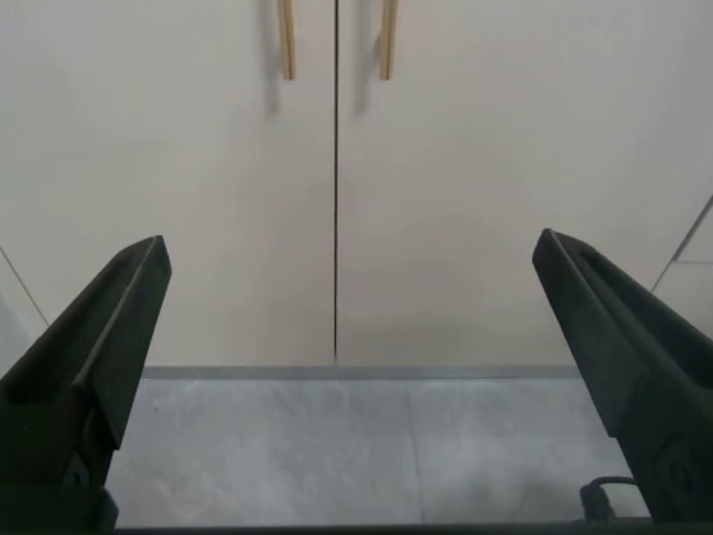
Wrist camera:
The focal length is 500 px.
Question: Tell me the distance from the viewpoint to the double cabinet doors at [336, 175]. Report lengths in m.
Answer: That's 0.486 m.

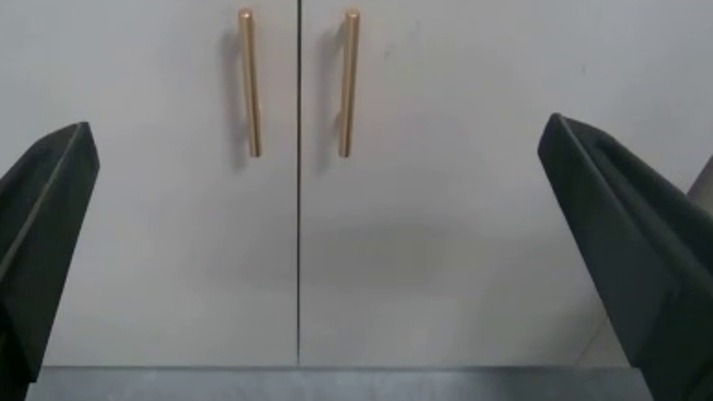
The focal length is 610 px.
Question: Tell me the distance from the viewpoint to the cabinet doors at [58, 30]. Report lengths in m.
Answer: That's 0.416 m.

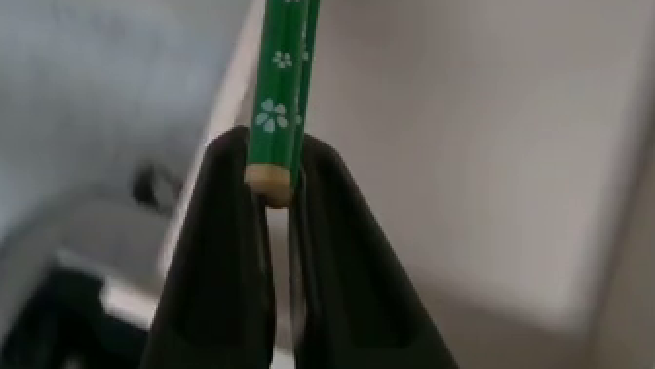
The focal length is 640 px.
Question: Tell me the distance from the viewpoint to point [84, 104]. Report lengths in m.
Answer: That's 0.984 m.

